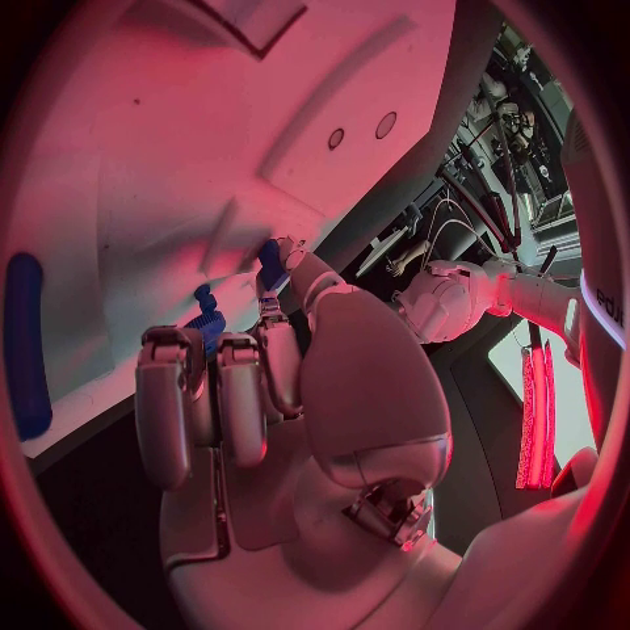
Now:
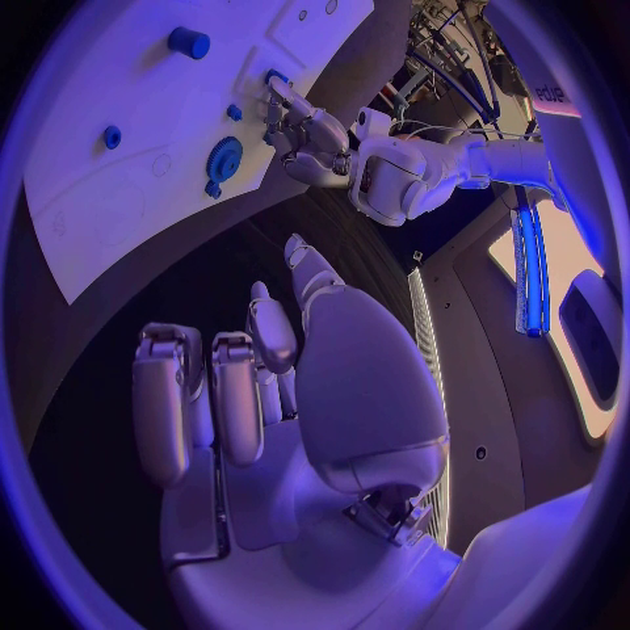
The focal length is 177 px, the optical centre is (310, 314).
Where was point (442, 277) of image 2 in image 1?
[439, 381]
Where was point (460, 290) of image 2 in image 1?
[456, 397]
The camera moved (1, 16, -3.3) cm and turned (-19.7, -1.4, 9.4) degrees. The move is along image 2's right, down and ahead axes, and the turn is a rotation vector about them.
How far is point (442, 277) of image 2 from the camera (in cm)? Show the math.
Match in image 1: (439, 381)
Lens distortion: too large to triangulate
Estimated depth ≈ 213.2 cm
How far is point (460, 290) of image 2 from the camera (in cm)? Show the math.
Match in image 1: (456, 397)
Lens distortion: too large to triangulate
Estimated depth ≈ 173.6 cm
